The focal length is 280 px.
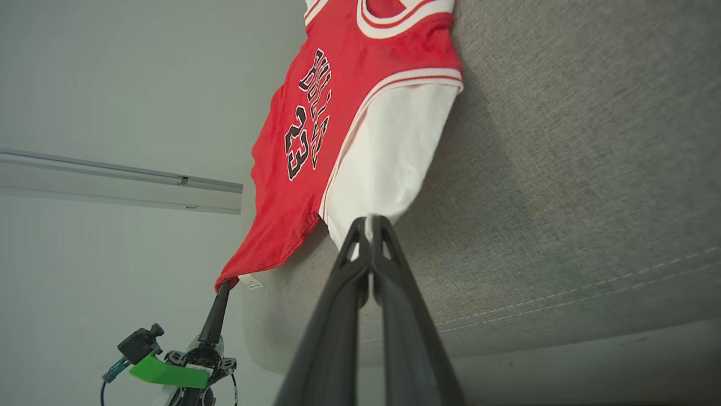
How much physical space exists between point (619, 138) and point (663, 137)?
1.5cm

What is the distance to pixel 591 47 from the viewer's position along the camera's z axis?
0.421 feet

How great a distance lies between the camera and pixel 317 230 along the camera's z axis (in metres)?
0.319

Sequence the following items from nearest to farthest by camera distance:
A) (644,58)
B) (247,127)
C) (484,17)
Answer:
1. (644,58)
2. (484,17)
3. (247,127)

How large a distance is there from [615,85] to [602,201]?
5.4 centimetres

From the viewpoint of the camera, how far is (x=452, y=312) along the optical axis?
0.647 ft

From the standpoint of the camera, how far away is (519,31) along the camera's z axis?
15.4 cm

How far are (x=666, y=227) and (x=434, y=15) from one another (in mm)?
175

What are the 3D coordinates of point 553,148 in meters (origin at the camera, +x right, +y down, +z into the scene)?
(0.101, -0.028, 0.145)

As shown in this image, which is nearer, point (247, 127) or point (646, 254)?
point (646, 254)

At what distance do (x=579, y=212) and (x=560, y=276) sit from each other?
3.6 centimetres

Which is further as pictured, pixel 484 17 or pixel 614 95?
pixel 484 17

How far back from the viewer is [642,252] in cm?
12.3

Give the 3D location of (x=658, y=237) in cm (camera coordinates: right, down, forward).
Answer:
(13.3, 1.7, 11.9)

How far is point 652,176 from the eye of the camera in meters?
0.119

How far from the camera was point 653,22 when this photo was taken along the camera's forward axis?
4.34 inches

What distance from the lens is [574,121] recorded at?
137 mm

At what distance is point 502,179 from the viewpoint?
0.542ft

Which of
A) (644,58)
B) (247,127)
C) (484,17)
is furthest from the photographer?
(247,127)

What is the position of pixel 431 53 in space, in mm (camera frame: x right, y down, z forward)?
(45, -96, 180)

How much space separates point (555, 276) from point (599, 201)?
4.5cm

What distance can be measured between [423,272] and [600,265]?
4.25 inches
